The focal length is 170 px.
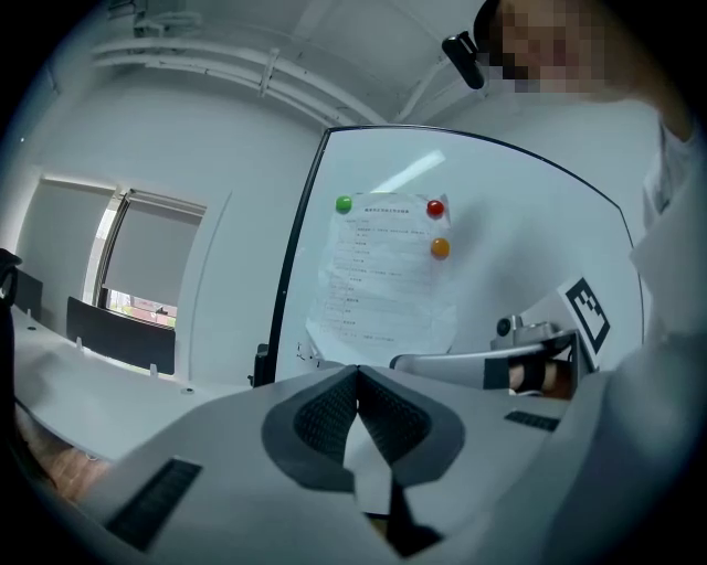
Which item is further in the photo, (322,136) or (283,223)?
(322,136)

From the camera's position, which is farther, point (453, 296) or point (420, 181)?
point (420, 181)

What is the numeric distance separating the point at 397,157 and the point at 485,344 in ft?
1.284

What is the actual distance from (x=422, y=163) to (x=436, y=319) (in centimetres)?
30.9

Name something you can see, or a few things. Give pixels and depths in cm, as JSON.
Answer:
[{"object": "whiteboard", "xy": [497, 222], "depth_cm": 23.9}]

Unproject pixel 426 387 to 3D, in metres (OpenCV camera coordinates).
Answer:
(0.035, 0.051, 0.069)

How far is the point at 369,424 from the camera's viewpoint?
8.4 cm

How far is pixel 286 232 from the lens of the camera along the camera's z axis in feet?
3.329

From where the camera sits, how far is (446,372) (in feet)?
0.292

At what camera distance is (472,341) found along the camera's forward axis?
0.685ft

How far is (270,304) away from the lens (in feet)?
2.994

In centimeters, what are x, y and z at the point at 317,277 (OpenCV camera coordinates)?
(-5.6, -0.7, 24.7)

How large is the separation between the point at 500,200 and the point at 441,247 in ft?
0.616

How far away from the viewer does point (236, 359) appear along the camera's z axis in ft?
2.504

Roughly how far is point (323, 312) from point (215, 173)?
1258 mm

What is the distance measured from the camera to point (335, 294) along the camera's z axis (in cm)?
23.8

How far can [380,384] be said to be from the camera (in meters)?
0.078

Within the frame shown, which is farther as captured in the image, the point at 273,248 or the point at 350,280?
the point at 273,248
